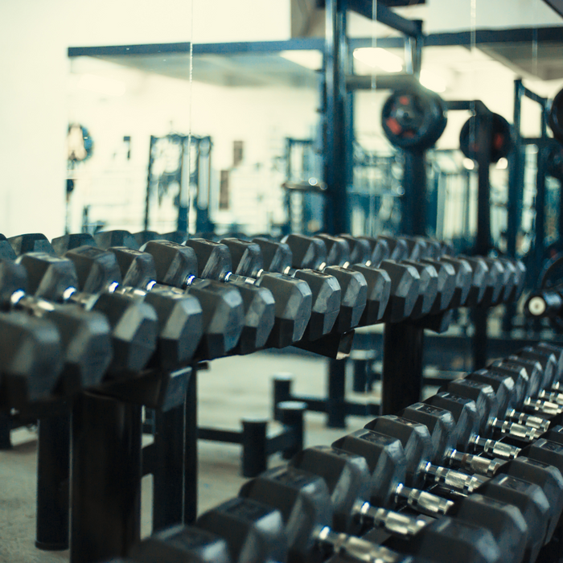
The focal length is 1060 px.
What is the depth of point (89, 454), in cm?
135.9
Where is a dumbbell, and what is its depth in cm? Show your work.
Pixel: (326, 541)
Opposite edges: (239, 493), (497, 560)
Size in pixels = √((497 - 239)² + (560 - 493)²) = 267 px
Real size ≈ 30.6 cm
Distance from the camera = focal length × real size / size in pixels = 1060 × 30.6 / 267 = 121.5 cm
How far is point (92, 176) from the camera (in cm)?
174.9
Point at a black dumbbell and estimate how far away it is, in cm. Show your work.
Pixel: (466, 482)
Opposite edges: (368, 423), (548, 523)
Size in pixels = √((548 - 368)² + (523 - 423)²) = 206 px
Real size ≈ 28.5 cm
Distance from the camera = focal length × real size / size in pixels = 1060 × 28.5 / 206 = 146.7 cm
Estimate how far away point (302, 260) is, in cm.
178.8
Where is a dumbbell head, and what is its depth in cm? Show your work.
Pixel: (339, 481)
Opposite edges: (318, 445), (360, 529)
Size in pixels = √((360 - 318)² + (529 - 445)²) = 94 px
Real size ≈ 11.6 cm
Distance from the camera = focal length × real size / size in pixels = 1060 × 11.6 / 94 = 130.8 cm
